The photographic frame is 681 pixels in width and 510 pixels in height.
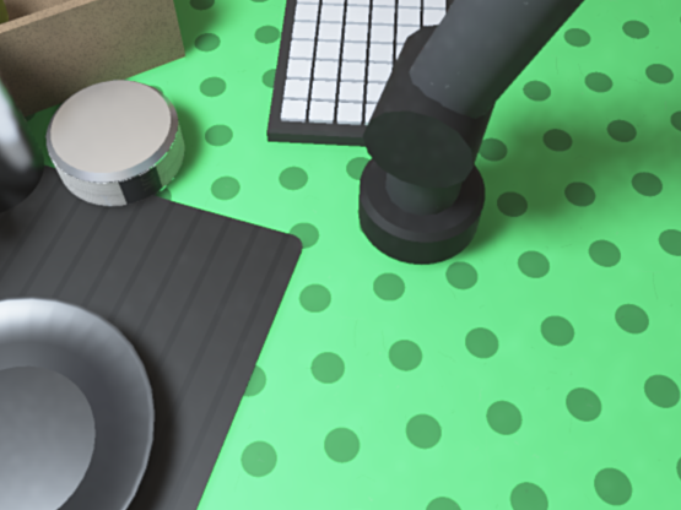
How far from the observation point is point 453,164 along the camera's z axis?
0.40 meters

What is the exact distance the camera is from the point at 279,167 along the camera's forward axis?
529mm

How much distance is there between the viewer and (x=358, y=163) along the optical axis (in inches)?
20.89

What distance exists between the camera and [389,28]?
57.2 cm

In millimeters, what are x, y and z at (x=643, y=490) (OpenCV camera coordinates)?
(159, 124, 422)

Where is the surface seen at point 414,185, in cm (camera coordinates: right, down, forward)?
(4.1, -3.9, 44.5)

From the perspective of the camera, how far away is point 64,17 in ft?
1.64

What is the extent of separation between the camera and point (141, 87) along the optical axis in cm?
51.6

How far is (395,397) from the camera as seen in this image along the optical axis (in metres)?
0.45

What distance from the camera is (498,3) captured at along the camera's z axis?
0.32 meters

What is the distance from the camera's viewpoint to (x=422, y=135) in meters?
0.39
